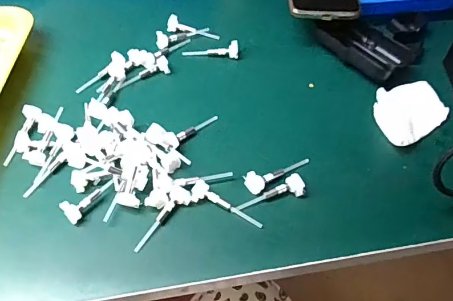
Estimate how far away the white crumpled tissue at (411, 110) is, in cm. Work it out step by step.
Edges: (379, 129), (433, 88)
Physical size ~ 6.6 cm
Size in pixels = sqrt((433 - 379)**2 + (129 - 88)**2) = 68 px
Focal length ~ 390 px
Distance = focal length * physical size / size in pixels = 390 * 6.6 / 68 = 37.9 cm
